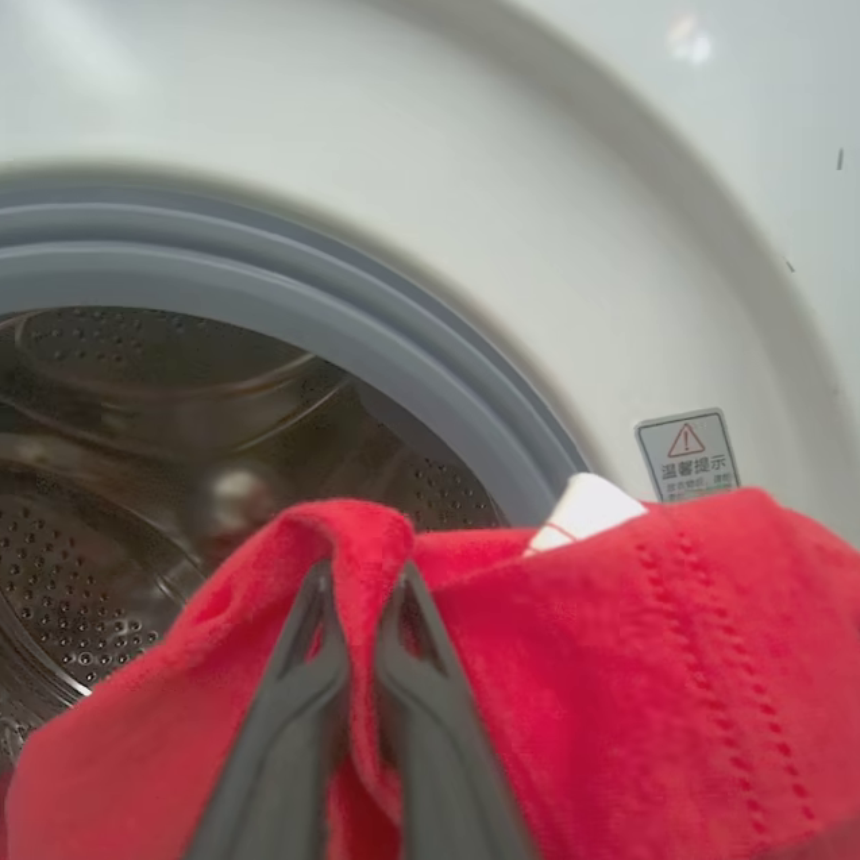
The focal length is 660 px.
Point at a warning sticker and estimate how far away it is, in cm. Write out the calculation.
Pixel: (687, 447)
Edges: (648, 465), (729, 445)
Span in pixels = √((729 − 648)² + (465 − 445)²) = 83 px
True span ≈ 2.4 cm
Distance from the camera = focal length × true span ÷ span in pixels = 660 × 2.4 ÷ 83 = 19.1 cm
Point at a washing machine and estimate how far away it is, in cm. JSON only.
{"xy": [459, 285], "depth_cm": 16.6}
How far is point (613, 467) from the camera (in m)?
0.189
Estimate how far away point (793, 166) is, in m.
0.159
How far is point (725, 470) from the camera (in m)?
0.192
